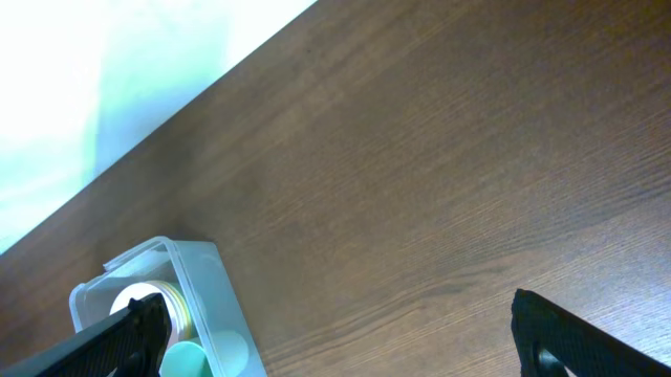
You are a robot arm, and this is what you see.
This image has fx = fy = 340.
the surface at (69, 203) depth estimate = 611mm.
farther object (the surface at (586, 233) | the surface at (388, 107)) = The surface at (388, 107).
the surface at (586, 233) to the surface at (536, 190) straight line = 62mm.
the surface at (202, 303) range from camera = 395mm.
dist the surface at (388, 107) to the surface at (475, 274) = 222mm.
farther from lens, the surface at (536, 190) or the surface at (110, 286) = The surface at (110, 286).
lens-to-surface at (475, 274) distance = 372mm.
